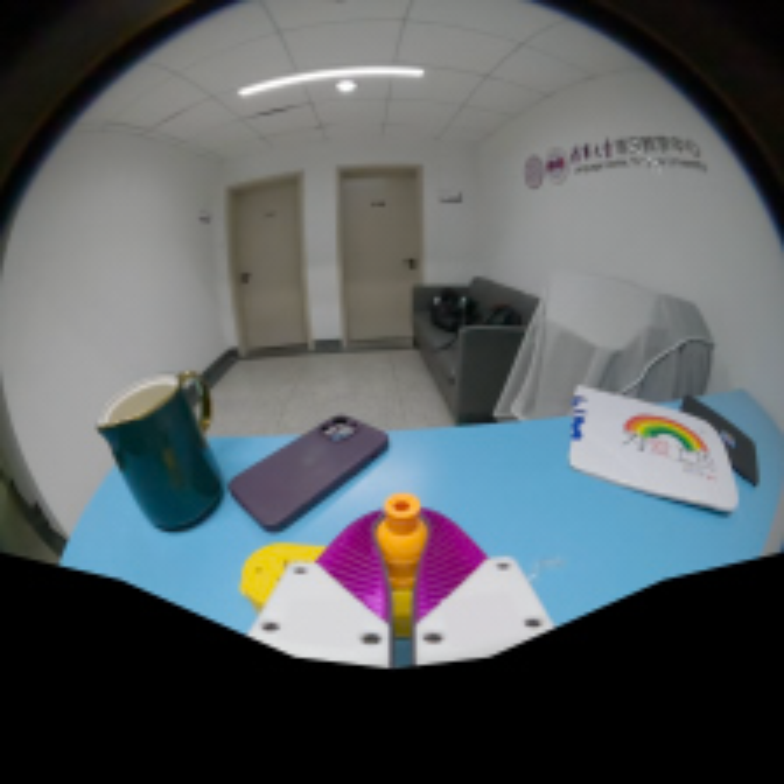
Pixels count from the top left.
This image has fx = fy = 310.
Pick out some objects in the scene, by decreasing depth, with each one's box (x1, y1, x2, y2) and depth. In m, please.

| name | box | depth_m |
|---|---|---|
| beige door | [231, 178, 308, 350] | 3.168 |
| beige door | [340, 168, 420, 340] | 2.858 |
| black bag | [430, 287, 476, 332] | 2.428 |
| black bag | [480, 304, 522, 326] | 1.985 |
| gray sofa | [413, 276, 539, 424] | 1.589 |
| purple smartphone | [228, 416, 388, 532] | 0.253 |
| dark green pitcher | [98, 371, 224, 532] | 0.181 |
| yellow plastic object | [238, 542, 326, 609] | 0.153 |

